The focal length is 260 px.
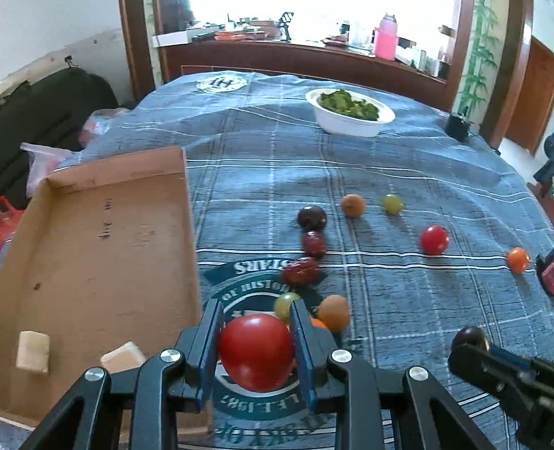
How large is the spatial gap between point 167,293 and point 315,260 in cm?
12.9

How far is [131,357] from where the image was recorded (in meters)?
0.127

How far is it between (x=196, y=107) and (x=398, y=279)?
0.452 m

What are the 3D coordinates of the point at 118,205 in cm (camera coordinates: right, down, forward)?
(-17.8, -2.4, 25.5)

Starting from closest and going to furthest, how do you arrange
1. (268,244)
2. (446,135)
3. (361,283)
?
(361,283)
(268,244)
(446,135)

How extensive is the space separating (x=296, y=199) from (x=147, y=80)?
137.2 cm

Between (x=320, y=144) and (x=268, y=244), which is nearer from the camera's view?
(x=268, y=244)

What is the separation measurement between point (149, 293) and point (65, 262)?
0.352 ft

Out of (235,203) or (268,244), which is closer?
(268,244)

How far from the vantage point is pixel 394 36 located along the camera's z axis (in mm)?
615

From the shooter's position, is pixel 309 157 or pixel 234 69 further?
pixel 234 69

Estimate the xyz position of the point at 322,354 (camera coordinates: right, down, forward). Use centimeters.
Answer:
(1.6, 4.3, 8.0)

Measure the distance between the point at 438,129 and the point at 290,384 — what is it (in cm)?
58.8

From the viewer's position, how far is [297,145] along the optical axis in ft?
1.168

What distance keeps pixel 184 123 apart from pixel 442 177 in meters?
0.410

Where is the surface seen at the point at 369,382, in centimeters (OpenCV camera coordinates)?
(2.9, 4.6, 6.4)

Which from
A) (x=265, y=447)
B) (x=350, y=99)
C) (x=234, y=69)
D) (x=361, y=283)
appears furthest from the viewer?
(x=234, y=69)

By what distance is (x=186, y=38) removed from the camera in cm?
78.5

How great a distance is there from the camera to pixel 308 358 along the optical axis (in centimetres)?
7.9

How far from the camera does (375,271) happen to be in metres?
0.222

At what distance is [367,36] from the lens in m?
0.660

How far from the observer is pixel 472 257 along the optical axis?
23.8 cm

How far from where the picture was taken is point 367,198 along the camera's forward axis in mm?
291
